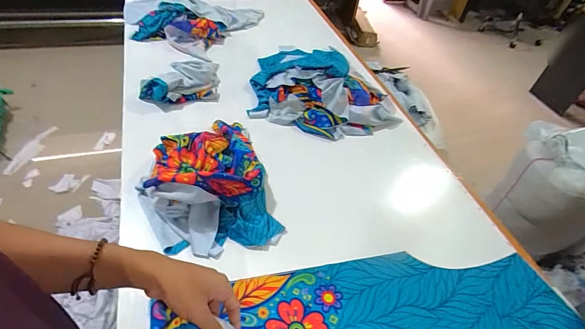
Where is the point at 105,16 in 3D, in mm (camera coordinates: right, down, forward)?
(-1329, -1050, 2373)

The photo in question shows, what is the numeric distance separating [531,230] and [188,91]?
124.8cm

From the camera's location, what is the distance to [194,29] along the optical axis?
3.732 ft

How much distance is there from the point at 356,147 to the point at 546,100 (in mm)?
2215

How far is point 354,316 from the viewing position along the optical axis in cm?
56.8

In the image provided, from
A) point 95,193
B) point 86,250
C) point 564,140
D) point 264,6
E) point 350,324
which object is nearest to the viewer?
point 86,250

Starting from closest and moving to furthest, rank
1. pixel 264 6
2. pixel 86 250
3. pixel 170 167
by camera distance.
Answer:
pixel 86 250
pixel 170 167
pixel 264 6

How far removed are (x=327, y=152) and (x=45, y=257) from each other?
649 millimetres

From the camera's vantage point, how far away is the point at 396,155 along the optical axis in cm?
86.4

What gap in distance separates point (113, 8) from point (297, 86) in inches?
84.10

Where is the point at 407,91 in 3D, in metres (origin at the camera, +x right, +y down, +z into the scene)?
(0.473, -0.300, 1.370)

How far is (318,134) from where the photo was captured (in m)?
0.883

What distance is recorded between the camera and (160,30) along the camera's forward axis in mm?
1140

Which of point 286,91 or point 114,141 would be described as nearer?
point 286,91

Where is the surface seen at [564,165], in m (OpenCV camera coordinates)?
(0.856, 0.004, 1.051)

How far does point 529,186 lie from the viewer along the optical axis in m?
1.098

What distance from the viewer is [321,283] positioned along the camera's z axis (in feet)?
1.967

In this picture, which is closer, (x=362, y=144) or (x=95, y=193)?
(x=362, y=144)

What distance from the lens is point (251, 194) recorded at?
0.674 metres

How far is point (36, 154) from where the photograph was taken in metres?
1.866

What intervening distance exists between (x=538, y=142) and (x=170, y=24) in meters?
1.289

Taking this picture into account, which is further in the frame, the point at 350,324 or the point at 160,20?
the point at 160,20

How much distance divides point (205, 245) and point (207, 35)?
2.632 ft
